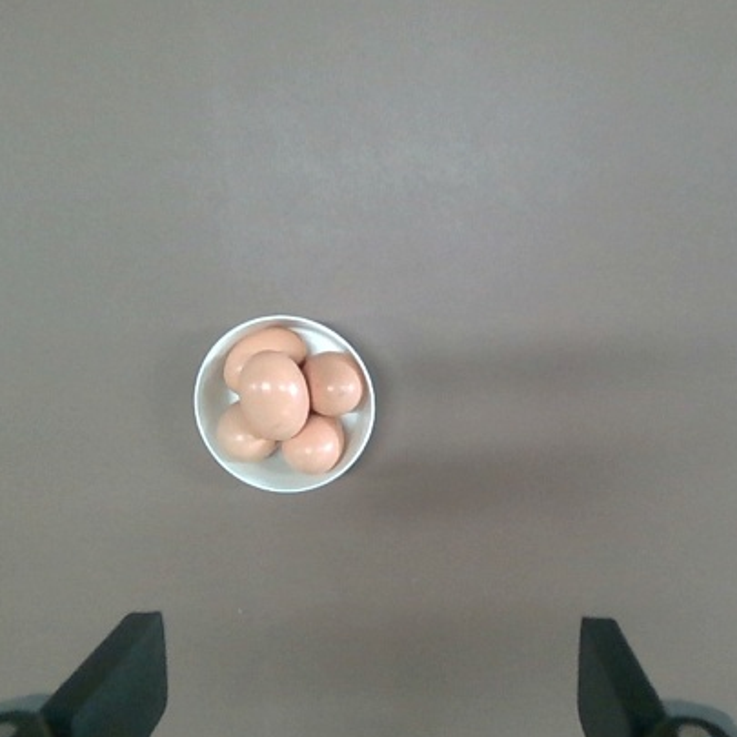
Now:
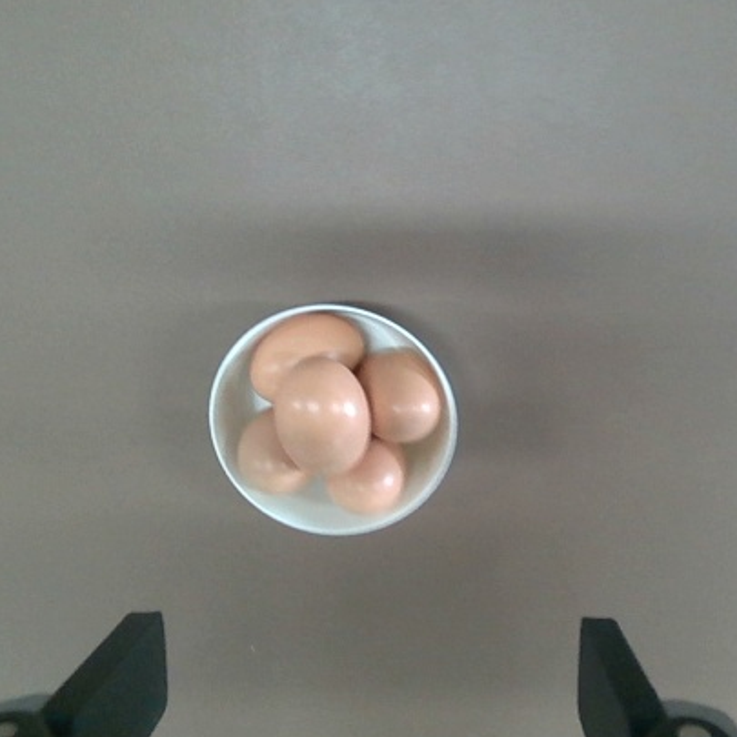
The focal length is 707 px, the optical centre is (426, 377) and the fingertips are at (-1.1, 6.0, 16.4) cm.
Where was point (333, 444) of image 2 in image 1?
[282, 415]
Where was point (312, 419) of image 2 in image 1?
[265, 396]
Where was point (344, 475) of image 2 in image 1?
[294, 441]
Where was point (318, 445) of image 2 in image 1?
[270, 415]
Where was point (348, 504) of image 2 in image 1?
[300, 466]
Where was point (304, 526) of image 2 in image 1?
[269, 487]
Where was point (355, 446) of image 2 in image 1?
[299, 417]
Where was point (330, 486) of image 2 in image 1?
[286, 453]
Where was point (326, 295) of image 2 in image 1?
[279, 316]
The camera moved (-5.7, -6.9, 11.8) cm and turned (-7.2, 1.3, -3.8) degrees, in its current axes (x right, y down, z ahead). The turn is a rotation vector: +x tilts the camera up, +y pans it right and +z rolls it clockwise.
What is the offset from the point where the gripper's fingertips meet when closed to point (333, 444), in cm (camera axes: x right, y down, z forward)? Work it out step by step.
Match in image 1: (282, 415)
Lens distortion: small
Without the rotation = (282, 415) rotated by (7.2, -1.3, 3.8) degrees = (266, 316)
Parallax in y = 316 - 444 = -128 px
Pixels from centre = 316 - 377 = -61 px
Depth = (focal length · move down - pixels from centre · move ahead) / parallax = (707 · (-6.9) - (-61) · 11.8) / (-128) = (-4878.3 - (-719.8)) / (-128) = -4158.5 / (-128) = 32.5 cm
Right of the camera = (x - centre x) · depth / focal length = (333 - 426) · 32.5 / 707 = -4.3 cm
Down from the camera = (y - centre y) · depth / focal length = (444 - 377) · 32.5 / 707 = 3.1 cm
Offset = (right, down, depth) - fingertips = (-4.3, 3.1, 32.5) - (-1.1, 6.0, 16.4) = (-3.2, -2.9, 16.1) cm
Between the fingers? no
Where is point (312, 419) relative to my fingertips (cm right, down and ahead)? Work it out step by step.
Match in image 1: (265, 396)
Lens distortion: small
Without the rotation = (265, 396) rotated by (7.2, -1.3, 3.8) degrees = (249, 295)
Parallax in y = 295 - 419 = -124 px
Pixels from centre = 295 - 377 = -82 px
Depth = (focal length · move down - pixels from centre · move ahead) / parallax = (707 · (-6.9) - (-82) · 11.8) / (-124) = (-4878.3 - (-967.6)) / (-124) = -3910.7 / (-124) = 31.5 cm
Right of the camera = (x - centre x) · depth / focal length = (312 - 426) · 31.5 / 707 = -5.1 cm
Down from the camera = (y - centre y) · depth / focal length = (419 - 377) · 31.5 / 707 = 1.9 cm
Offset = (right, down, depth) - fingertips = (-5.1, 1.9, 31.5) - (-1.1, 6.0, 16.4) = (-4.0, -4.1, 15.1) cm
Between the fingers? no
